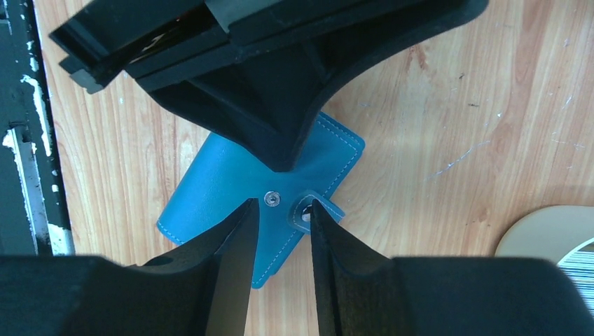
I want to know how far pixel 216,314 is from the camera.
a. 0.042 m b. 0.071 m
b

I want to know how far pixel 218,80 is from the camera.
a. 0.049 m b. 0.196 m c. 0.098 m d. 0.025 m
c

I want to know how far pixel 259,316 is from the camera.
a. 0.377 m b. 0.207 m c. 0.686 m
b

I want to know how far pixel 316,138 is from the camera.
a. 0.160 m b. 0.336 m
a

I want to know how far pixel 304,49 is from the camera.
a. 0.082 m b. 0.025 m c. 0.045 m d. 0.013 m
a

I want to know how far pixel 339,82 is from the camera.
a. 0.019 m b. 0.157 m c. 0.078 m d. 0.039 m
c

